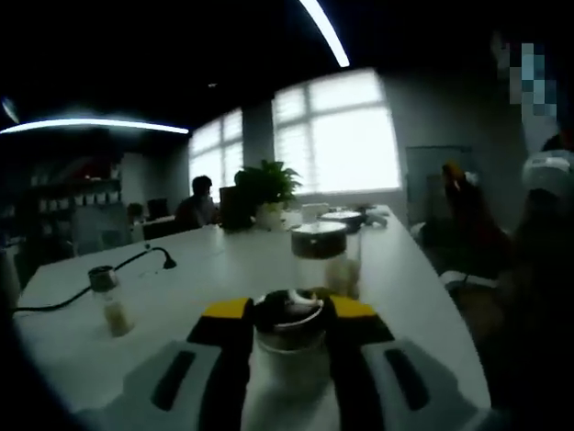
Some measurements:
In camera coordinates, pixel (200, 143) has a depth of 152.6in.
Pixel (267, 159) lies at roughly 118.5in from the camera.
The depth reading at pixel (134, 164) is 150.2in.
